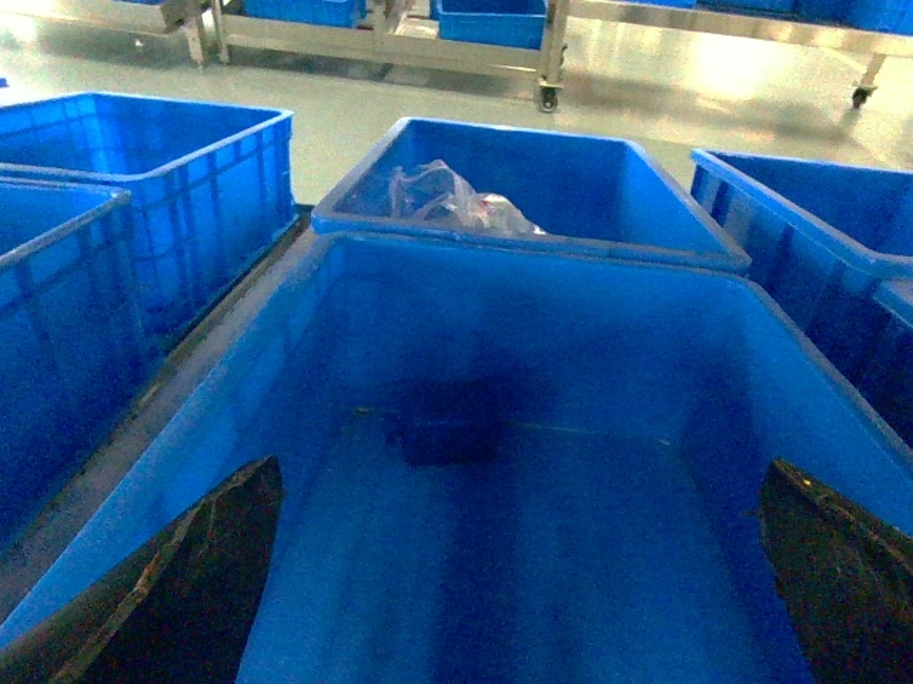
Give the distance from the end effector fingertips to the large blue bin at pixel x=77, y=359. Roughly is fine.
43 centimetres.
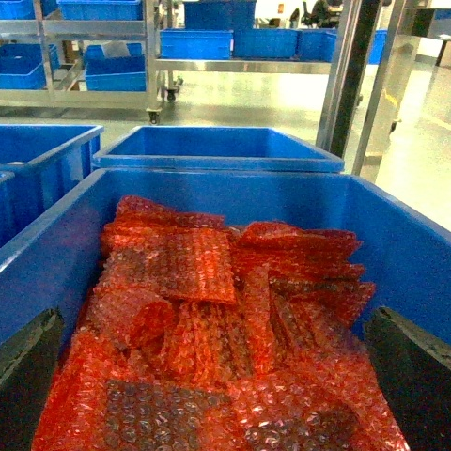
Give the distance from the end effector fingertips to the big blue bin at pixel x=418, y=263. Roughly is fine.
31 centimetres.
